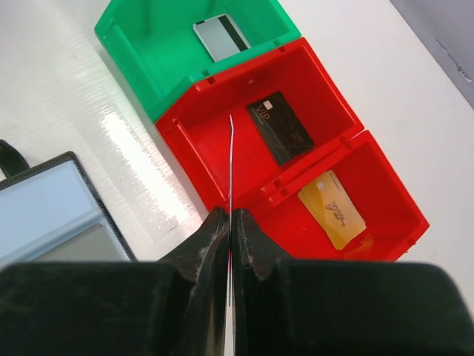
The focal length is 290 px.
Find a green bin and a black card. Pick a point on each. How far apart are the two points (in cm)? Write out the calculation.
Green bin: at (150, 37), depth ≈ 33.9 cm
Black card: at (286, 139), depth ≈ 35.8 cm
Offset across the image ≈ 20.1 cm
Depth offset = 35.8 − 33.9 = 1.9 cm
Total distance = √(offset across the image² + depth offset²) = √(20.1² + 1.9²) = 20.2 cm
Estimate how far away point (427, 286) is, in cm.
3.1
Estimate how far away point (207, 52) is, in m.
0.359
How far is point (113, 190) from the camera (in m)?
0.295
